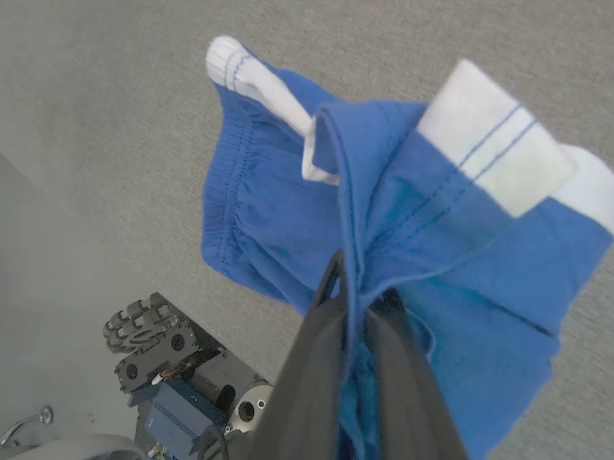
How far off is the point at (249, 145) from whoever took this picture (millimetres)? approx. 175 mm
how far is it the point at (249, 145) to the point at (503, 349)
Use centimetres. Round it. approx. 15 cm
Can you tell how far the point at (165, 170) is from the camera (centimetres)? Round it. approx. 23 cm
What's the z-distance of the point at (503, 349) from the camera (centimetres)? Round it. approx. 9 cm
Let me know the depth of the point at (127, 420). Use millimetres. approx. 685 mm
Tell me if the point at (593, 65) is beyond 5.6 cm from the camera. yep
